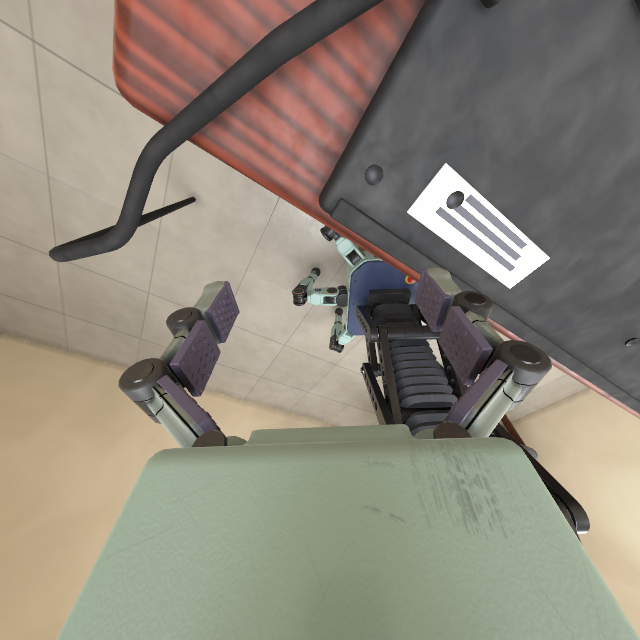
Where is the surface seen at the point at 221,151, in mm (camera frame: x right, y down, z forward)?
(-116, -198, 279)

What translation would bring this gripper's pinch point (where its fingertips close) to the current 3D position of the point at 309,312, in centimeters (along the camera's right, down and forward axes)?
(-6.4, -2.6, 123.9)

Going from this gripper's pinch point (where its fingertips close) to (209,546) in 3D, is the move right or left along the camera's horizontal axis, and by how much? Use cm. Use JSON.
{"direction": "left", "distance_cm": 2.0}

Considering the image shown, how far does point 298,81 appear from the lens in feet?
0.789

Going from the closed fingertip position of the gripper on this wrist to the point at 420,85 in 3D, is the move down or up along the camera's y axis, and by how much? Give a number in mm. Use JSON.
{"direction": "up", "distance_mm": 202}

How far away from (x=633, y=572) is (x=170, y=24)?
3020 mm

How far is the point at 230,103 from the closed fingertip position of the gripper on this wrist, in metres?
0.225

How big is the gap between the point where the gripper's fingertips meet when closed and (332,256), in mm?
1060

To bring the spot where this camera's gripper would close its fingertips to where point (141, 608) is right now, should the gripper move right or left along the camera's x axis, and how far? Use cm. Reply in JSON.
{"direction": "left", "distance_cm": 2.8}

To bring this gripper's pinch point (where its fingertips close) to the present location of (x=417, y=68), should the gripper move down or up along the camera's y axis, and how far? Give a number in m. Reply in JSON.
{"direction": "up", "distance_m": 0.211}

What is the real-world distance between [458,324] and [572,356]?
583 millimetres

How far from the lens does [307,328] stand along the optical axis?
4.788 feet

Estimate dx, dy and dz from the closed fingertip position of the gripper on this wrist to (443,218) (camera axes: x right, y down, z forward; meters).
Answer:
(0.151, -0.110, 0.158)

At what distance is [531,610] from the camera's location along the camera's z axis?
31mm

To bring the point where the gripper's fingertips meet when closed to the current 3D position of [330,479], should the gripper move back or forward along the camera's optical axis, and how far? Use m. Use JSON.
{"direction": "back", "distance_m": 0.095}

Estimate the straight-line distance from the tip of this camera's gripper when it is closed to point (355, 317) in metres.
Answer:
0.899

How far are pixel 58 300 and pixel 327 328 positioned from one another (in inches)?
58.60

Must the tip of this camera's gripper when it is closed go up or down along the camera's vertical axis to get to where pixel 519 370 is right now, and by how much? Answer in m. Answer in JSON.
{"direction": "down", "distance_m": 0.033}

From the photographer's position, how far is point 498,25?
200 millimetres

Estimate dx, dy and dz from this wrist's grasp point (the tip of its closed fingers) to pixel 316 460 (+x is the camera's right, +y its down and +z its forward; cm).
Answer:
(-0.4, 4.4, -9.3)
